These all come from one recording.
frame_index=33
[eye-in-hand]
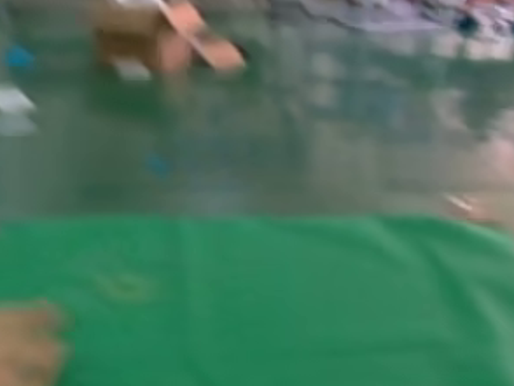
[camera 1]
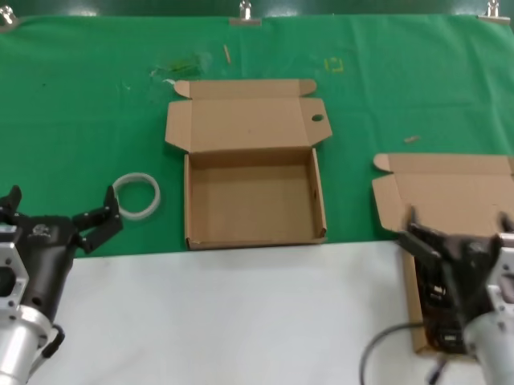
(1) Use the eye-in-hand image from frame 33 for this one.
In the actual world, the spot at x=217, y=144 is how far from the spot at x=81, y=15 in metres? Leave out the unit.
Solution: 3.34
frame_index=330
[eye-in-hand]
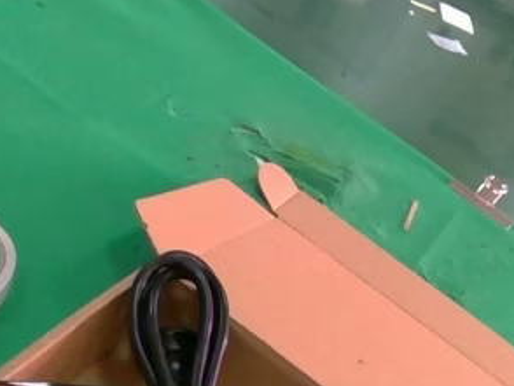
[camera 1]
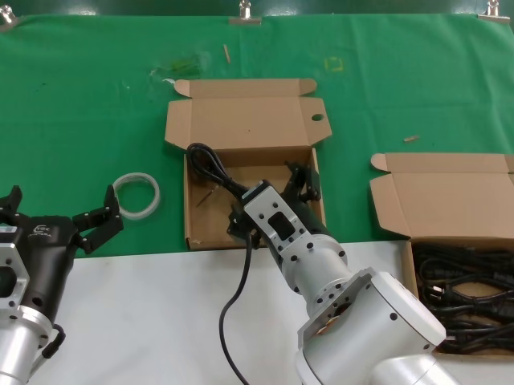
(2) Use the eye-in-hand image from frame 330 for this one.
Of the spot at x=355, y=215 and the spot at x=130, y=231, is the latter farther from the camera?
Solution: Nope.
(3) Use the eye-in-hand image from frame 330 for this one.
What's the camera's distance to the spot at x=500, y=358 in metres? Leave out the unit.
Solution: 0.50
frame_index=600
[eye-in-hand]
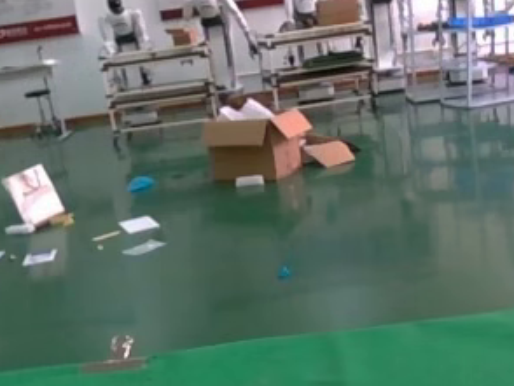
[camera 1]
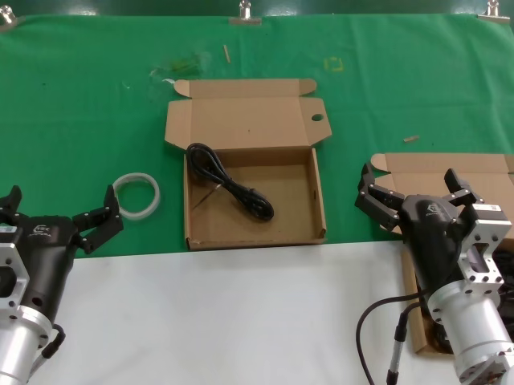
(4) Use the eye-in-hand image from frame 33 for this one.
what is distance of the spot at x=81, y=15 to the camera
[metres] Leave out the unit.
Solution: 6.13
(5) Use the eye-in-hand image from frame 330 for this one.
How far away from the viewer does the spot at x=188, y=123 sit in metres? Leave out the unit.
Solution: 0.59
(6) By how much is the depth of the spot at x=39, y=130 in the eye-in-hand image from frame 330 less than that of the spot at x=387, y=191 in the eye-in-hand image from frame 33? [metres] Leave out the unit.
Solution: 2.43
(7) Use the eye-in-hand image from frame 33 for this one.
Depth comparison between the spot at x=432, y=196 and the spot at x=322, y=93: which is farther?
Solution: spot at x=322, y=93
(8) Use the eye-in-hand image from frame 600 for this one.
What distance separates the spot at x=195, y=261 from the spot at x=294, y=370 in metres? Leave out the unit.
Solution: 2.77
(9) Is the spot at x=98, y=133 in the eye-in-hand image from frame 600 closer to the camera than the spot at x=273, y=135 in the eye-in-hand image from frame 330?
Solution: Nope.
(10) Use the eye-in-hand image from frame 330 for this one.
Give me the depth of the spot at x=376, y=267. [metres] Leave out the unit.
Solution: 0.53
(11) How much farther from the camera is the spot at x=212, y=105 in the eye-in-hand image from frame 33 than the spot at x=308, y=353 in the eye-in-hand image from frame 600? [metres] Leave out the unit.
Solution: 3.26
